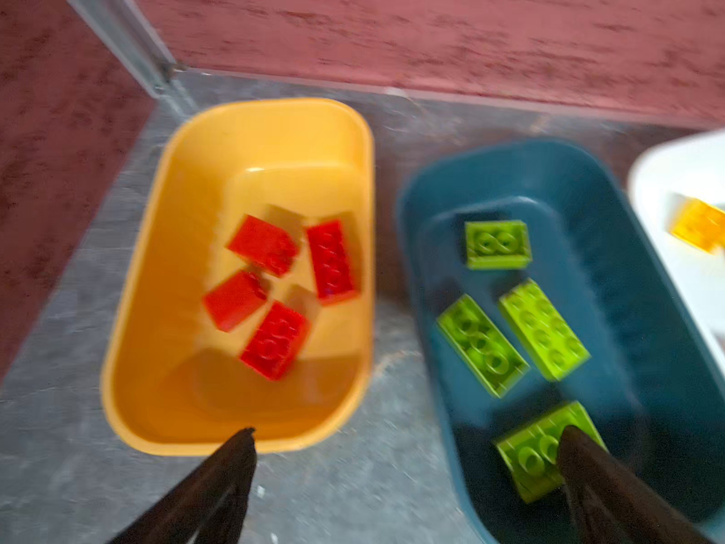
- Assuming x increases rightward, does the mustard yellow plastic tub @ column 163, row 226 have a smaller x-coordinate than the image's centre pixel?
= yes
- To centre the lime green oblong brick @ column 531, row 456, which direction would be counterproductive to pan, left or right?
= left
